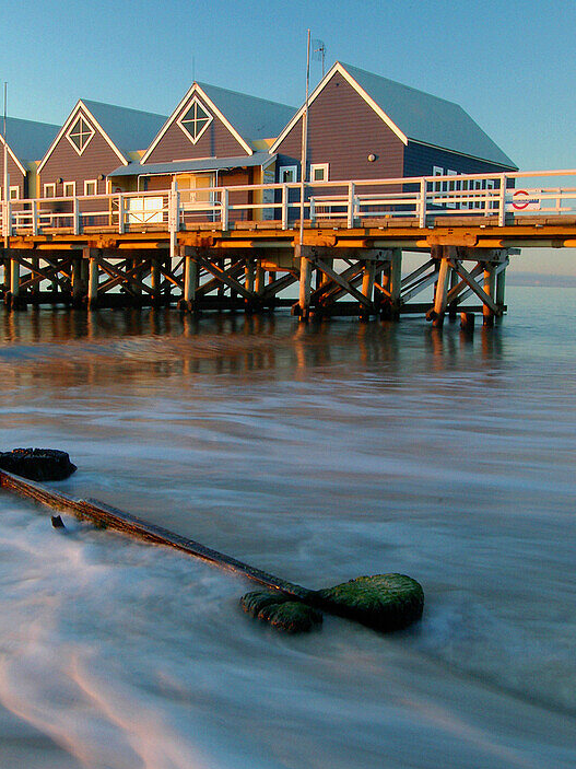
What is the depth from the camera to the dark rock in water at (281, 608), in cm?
341.0
